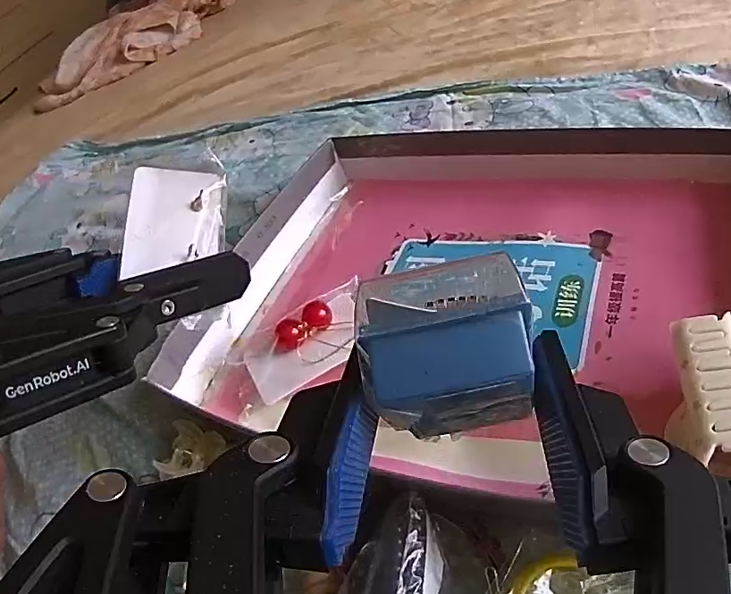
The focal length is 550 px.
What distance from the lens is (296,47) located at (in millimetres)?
697

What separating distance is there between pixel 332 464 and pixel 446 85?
1.434 feet

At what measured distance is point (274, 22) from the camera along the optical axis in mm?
839

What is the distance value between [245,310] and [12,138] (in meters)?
1.00

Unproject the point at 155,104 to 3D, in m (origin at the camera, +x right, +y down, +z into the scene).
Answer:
(-0.315, -0.265, 0.728)

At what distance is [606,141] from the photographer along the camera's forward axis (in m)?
0.30

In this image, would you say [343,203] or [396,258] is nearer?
[396,258]

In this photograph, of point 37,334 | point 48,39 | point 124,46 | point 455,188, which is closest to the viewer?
point 37,334

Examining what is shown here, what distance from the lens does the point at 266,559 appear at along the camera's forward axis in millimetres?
68

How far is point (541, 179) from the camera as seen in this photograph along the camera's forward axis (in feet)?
1.10

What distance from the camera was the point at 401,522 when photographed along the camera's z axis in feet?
0.64

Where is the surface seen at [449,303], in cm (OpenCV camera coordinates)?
(1.6, 0.1, 10.4)

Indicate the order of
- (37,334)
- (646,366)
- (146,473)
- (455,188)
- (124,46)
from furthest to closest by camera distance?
1. (124,46)
2. (455,188)
3. (146,473)
4. (646,366)
5. (37,334)

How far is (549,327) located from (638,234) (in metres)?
0.08

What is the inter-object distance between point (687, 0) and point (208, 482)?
26.15 inches

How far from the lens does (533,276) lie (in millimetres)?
281

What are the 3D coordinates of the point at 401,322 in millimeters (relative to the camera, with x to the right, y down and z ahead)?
(7, 5, 102)

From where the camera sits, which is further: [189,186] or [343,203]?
[343,203]

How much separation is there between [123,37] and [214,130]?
67.4 centimetres

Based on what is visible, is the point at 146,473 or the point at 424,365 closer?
the point at 424,365

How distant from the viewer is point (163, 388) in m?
0.27

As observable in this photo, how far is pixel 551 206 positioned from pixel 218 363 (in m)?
0.22

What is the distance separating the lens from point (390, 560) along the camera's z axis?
0.609 feet
